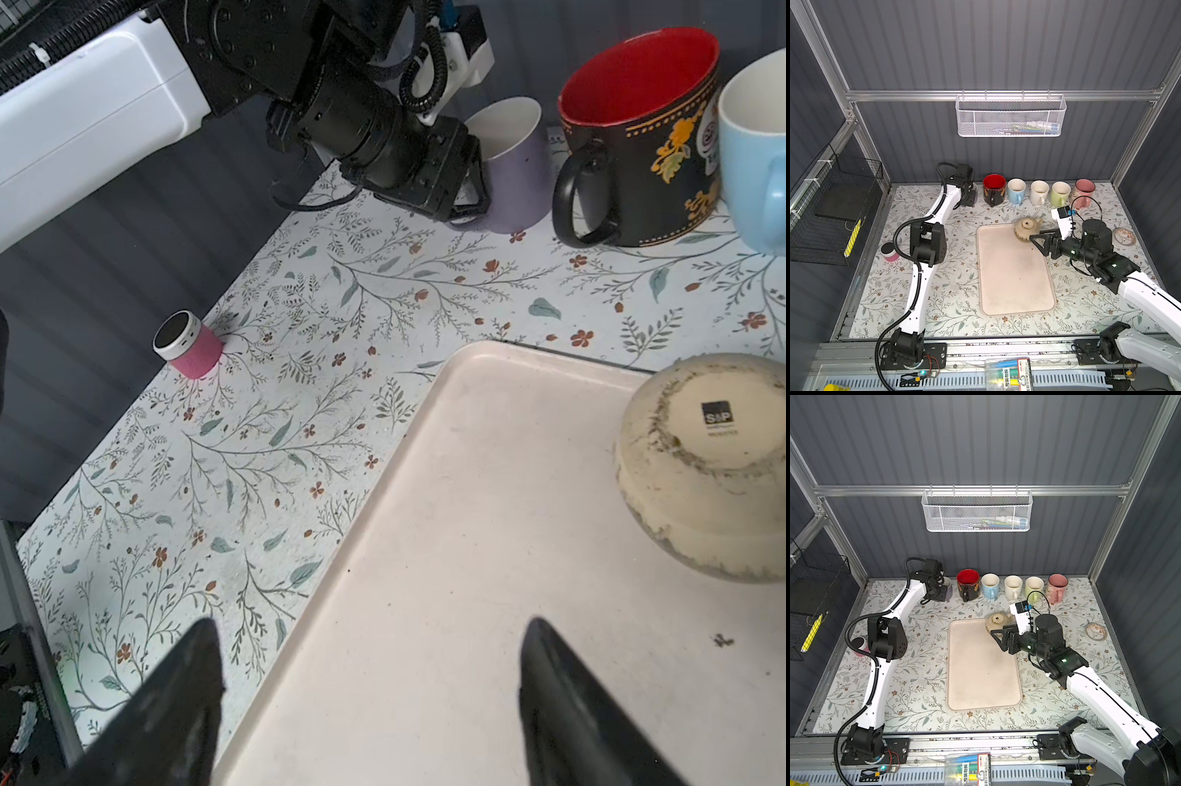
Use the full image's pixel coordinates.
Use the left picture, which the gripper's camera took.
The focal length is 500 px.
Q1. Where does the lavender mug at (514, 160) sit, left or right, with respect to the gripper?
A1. right

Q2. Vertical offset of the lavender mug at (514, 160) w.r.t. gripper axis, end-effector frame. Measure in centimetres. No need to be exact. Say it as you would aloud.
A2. four centimetres up

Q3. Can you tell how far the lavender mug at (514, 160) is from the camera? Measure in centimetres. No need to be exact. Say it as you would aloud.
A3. forty-two centimetres

